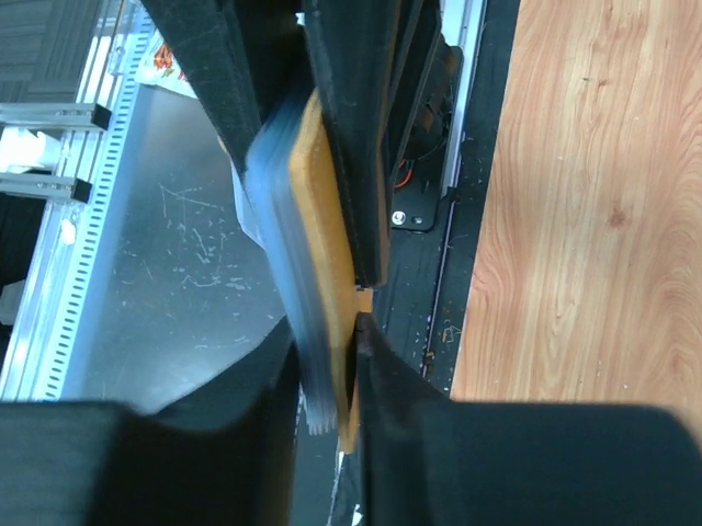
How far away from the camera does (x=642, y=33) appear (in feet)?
1.41

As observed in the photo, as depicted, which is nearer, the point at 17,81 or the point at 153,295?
the point at 153,295

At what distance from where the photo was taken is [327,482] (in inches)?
18.18

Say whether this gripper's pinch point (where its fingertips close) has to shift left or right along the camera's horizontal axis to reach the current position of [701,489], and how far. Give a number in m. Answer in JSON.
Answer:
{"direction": "right", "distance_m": 0.029}

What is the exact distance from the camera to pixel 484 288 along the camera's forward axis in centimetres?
44.2

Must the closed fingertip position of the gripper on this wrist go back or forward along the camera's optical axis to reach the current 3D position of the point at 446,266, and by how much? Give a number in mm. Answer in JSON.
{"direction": "forward", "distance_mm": 314}

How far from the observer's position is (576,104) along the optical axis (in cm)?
44.0

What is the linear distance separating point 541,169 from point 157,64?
0.53 metres

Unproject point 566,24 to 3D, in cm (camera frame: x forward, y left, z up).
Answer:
(45.7, -21.1, 23.3)

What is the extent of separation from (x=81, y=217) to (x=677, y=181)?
70.7cm

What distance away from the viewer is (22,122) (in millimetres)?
724

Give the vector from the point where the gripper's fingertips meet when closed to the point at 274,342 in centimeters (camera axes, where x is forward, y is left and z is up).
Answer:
(-3.6, 1.2, 0.0)

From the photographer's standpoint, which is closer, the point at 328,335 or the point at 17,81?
the point at 328,335

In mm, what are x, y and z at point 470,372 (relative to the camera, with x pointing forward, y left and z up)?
(433, -109, -100)

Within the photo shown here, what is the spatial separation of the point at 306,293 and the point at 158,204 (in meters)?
0.57

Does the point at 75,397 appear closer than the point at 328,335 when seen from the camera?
No

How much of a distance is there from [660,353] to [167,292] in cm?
51.8

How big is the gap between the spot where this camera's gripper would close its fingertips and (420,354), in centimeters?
32.1

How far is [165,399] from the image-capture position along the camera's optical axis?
1.812 ft

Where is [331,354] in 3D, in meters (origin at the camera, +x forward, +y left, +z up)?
(0.112, 0.005, -0.022)

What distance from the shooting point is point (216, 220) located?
0.57 m

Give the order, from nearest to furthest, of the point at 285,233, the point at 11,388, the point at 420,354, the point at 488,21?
the point at 285,233 → the point at 420,354 → the point at 488,21 → the point at 11,388

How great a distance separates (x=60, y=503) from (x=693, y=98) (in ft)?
1.69

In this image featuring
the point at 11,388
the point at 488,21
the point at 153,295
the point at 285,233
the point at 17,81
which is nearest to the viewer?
the point at 285,233

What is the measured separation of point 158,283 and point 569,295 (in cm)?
46.6

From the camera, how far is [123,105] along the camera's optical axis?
0.67 meters

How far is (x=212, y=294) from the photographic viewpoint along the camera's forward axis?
552 millimetres
